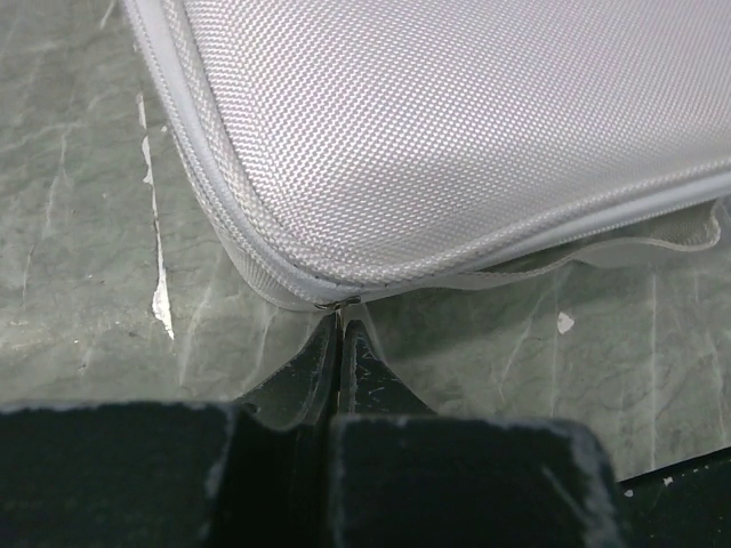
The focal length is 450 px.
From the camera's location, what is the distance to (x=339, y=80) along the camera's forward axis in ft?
0.374

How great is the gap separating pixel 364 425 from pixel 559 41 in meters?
0.147

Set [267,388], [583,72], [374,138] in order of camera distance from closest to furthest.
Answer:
[267,388]
[374,138]
[583,72]

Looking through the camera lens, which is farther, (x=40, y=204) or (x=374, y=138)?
(x=40, y=204)

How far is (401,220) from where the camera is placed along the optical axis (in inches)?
4.42

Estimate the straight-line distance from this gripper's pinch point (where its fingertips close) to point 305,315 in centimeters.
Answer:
4.3

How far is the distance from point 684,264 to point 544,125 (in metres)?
0.155

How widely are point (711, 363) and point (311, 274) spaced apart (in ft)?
0.706

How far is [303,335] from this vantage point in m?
0.187

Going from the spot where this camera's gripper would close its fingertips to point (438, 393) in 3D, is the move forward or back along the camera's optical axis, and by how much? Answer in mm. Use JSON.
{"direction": "forward", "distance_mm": 42}

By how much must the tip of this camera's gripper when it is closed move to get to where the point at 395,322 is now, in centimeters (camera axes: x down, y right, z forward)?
(0.2, 2.0, 4.6)

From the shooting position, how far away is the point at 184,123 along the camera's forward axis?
0.107 metres

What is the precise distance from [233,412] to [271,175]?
80 mm

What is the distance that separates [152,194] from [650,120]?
0.189 metres

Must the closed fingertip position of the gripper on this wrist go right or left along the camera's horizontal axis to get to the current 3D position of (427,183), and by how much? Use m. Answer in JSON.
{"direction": "right", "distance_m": 0.022}

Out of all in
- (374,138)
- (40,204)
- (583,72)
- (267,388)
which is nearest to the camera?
(267,388)

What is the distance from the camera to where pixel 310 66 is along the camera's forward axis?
11.3cm

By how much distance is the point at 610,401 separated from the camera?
20.3 centimetres

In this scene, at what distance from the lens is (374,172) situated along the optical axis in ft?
0.364

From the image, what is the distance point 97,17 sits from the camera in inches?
8.10

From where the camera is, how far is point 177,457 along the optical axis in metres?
0.032

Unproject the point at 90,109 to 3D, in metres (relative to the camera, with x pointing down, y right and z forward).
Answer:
(-0.074, -0.120, 0.195)

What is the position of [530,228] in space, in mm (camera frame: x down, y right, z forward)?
(-13, 46, 123)

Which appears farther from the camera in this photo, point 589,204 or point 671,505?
point 671,505

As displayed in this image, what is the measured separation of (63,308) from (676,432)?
27.1 cm

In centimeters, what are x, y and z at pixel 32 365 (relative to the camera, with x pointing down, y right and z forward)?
(3.4, -12.6, 16.8)

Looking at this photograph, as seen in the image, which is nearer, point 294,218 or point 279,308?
point 294,218
